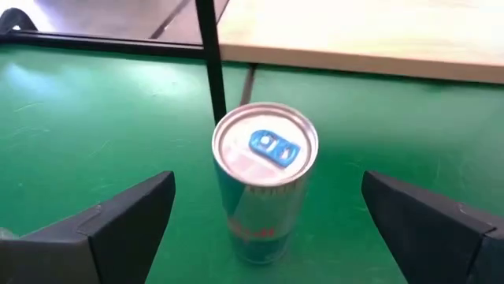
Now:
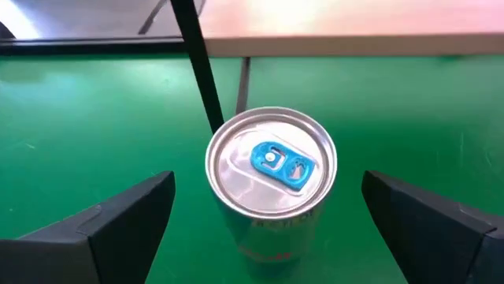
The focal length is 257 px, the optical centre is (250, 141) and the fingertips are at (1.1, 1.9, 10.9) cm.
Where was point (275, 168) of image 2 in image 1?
[268, 149]
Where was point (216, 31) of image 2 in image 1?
[230, 39]
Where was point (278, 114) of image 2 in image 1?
[273, 109]
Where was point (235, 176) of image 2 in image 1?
[235, 153]
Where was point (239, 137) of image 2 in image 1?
[240, 124]
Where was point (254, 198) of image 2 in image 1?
[249, 170]
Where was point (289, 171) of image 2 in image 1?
[279, 152]
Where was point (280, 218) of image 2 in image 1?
[268, 186]
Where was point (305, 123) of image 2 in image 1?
[295, 117]
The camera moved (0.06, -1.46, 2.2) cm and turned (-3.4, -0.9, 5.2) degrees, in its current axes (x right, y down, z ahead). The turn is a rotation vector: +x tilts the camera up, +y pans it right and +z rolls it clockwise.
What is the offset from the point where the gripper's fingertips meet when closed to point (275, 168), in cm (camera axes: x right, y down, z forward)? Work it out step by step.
Same point in image 1: (268, 149)
Lens distortion: small
Without the rotation = (268, 149) rotated by (3.4, 0.9, -5.2) degrees = (272, 132)
Parallax in y = 132 - 168 = -36 px
Pixels from centre = 132 - 141 = -9 px
Depth = (focal length * move down - pixels from centre * move ahead) / parallax = (257 * (-1.46) - (-9) * 2.2) / (-36) = (-375.22 - (-19.8)) / (-36) = -355.42 / (-36) = 9.9 cm
Right of the camera = (x - centre x) * depth / focal length = (275 - 250) * 9.9 / 257 = 1.0 cm
Down from the camera = (y - centre y) * depth / focal length = (168 - 141) * 9.9 / 257 = 1.0 cm
Offset = (right, down, depth) - fingertips = (1.0, 1.0, 9.9) - (1.1, 1.9, 10.9) = (-0.1, -0.9, -1.0) cm
Is that point where the fingertips would close? maybe
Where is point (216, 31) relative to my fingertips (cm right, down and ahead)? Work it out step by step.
Same point in image 1: (230, 39)
Lens distortion: small
Without the rotation = (230, 39) rotated by (3.4, 0.9, -5.2) degrees = (224, 23)
Parallax in x = 224 - 216 = 8 px, too small to triangulate
Estimated depth: about 14.1 cm
Right of the camera = (x - centre x) * depth / focal length = (216 - 250) * 14.1 / 257 = -1.9 cm
Down from the camera = (y - centre y) * depth / focal length = (31 - 141) * 14.1 / 257 = -6.0 cm
Offset = (right, down, depth) - fingertips = (-1.9, -6.0, 14.1) - (1.1, 1.9, 10.9) = (-3.0, -7.9, 3.2) cm
Is that point where the fingertips would close? no
